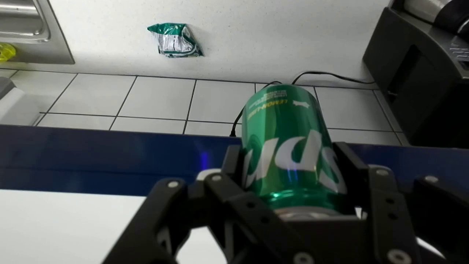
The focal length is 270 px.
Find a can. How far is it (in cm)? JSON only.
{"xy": [292, 176], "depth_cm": 12.4}
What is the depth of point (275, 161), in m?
0.133
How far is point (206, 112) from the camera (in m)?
0.808
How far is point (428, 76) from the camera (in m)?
0.552
